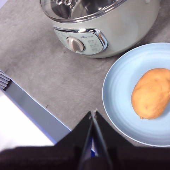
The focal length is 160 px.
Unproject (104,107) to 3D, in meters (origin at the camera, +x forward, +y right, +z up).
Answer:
(0.319, 0.038, -0.045)

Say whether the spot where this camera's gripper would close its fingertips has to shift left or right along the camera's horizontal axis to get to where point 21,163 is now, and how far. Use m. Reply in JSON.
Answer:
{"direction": "left", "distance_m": 0.027}

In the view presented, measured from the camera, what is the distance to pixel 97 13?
26.6cm

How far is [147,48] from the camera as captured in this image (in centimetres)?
33.1

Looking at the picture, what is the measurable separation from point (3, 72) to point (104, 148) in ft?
1.740

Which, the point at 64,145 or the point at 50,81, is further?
the point at 50,81

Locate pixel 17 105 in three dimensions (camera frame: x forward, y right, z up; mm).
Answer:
(470, -193, -57)

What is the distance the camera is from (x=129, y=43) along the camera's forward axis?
0.331 m

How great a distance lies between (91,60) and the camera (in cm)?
40.4

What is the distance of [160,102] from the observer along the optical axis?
0.249 metres

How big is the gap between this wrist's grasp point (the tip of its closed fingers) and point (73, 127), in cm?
22.9

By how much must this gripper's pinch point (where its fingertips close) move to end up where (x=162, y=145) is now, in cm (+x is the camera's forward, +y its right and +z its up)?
(11.9, 11.8, -7.2)

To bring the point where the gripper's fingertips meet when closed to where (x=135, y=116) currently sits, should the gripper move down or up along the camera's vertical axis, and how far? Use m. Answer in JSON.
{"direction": "down", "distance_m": 0.035}

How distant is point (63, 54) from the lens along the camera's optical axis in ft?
1.487

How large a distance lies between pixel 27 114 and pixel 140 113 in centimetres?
30.4

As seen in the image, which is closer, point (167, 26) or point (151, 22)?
point (151, 22)

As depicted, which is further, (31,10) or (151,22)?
(31,10)

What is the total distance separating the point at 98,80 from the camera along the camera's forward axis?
37.2 cm

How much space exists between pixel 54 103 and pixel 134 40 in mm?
236

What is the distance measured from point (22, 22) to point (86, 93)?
1.355ft

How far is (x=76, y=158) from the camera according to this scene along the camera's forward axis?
2.50 inches

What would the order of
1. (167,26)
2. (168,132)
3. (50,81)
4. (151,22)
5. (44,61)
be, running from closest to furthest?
1. (168,132)
2. (151,22)
3. (167,26)
4. (50,81)
5. (44,61)

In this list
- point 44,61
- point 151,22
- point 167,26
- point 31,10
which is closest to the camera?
point 151,22

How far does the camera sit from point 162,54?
0.324m

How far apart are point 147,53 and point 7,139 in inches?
15.75

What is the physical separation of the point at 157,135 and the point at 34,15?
0.557 metres

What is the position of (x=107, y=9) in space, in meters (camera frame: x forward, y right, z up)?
(0.261, 0.038, 0.124)
